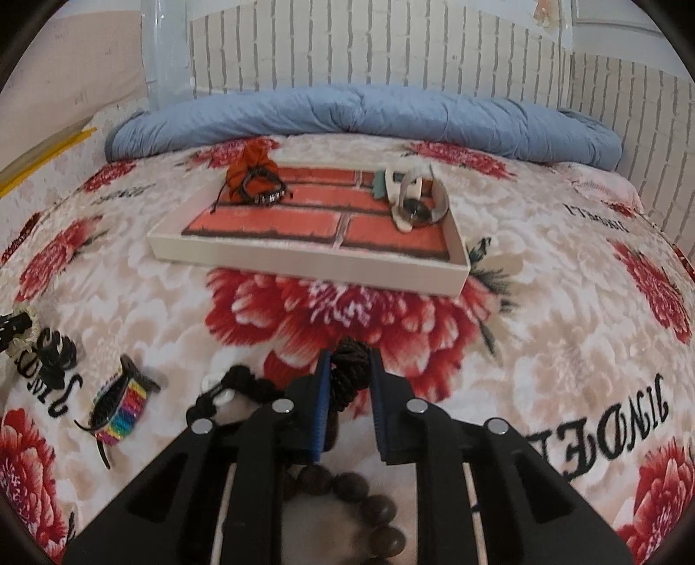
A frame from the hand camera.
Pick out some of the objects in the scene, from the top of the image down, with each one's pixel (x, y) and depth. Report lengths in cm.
1. rolled blue blanket: [504, 127]; 60.4 cm
2. orange fabric pouch: [254, 154]; 35.3 cm
3. white shallow box: [394, 271]; 21.6 cm

